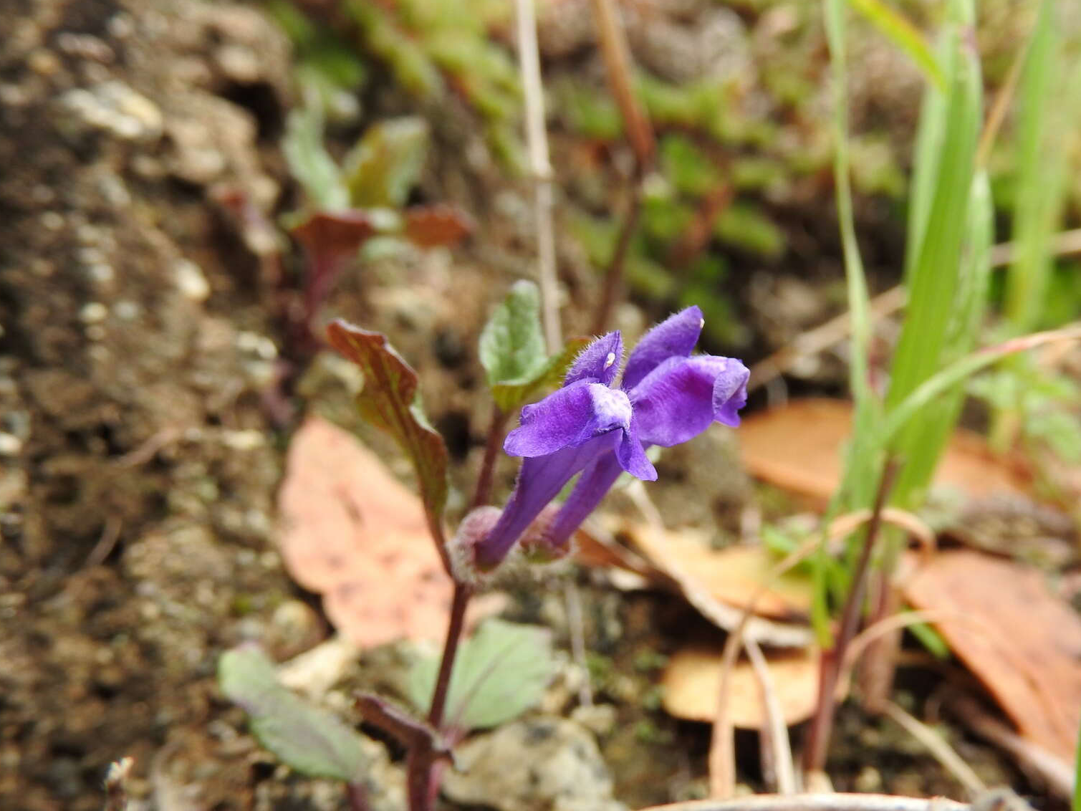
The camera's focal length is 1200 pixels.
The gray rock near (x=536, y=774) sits 0.115 m from the camera.
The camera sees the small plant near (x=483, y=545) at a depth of 0.094 m.
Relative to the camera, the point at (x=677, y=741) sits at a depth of 0.128 m.
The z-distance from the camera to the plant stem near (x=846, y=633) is 0.121 m.
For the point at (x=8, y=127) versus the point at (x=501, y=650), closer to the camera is the point at (x=501, y=650).
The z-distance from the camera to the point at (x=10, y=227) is 0.127 m.
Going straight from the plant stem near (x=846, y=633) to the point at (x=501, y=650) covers 0.035 m.
